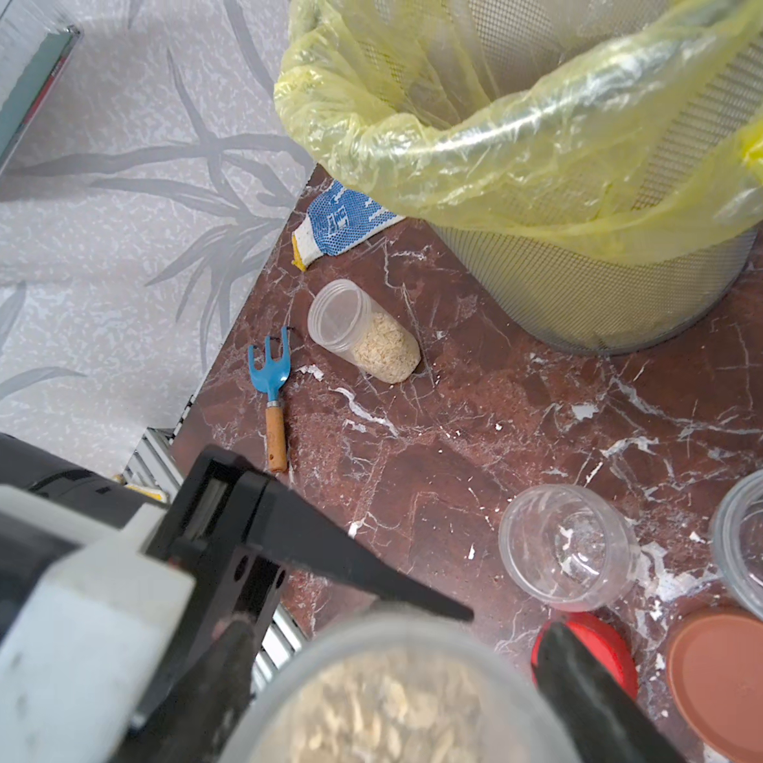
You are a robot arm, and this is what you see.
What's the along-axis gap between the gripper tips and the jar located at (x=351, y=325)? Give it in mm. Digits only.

359

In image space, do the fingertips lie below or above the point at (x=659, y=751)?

above

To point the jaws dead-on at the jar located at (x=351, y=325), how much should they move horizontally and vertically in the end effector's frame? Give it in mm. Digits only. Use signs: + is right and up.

-44, -53

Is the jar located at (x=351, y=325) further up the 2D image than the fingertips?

yes

